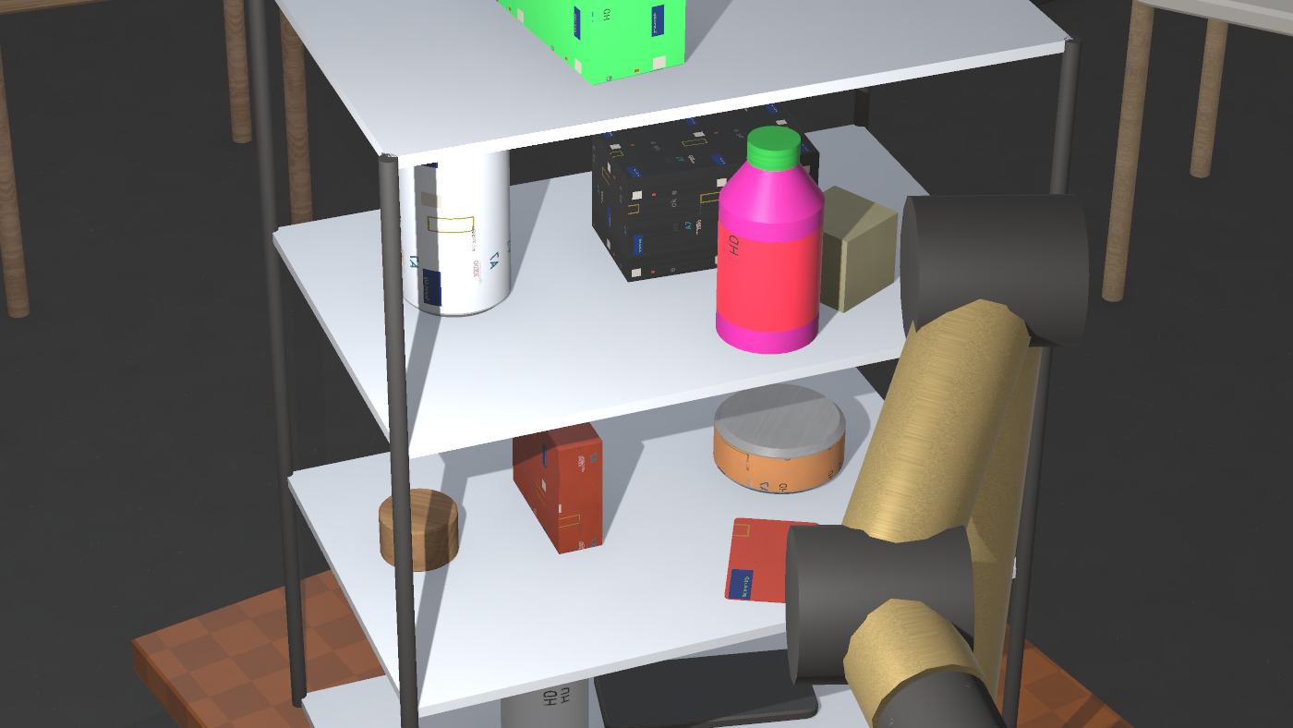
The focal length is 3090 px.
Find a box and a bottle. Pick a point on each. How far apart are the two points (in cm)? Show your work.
Box: at (562, 483), depth ≈ 189.0 cm
Bottle: at (769, 248), depth ≈ 174.0 cm
Difference across the image ≈ 18.3 cm
Depth difference = 189.0 - 174.0 = 15.0 cm
Distance = √(difference across the image² + depth difference²) = √(18.3² + 15.0²) = 23.7 cm
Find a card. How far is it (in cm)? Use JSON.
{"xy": [758, 560], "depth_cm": 191.4}
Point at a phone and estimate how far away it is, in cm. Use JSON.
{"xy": [705, 692], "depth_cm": 208.1}
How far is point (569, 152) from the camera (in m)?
4.39
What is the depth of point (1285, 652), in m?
3.42
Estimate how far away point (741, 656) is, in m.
2.12
